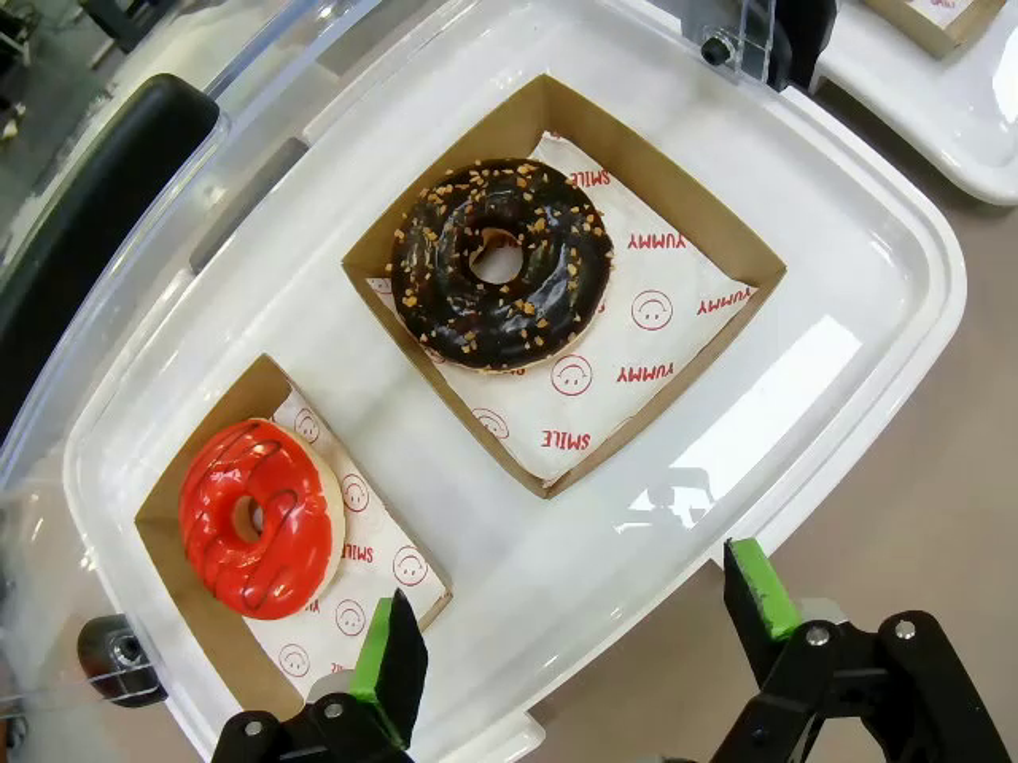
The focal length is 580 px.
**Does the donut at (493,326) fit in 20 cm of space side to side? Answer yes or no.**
Yes.

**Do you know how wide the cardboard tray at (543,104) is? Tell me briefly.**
That'd be about 14.5 cm.

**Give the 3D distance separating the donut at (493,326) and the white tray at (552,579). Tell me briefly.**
approx 10.6 cm

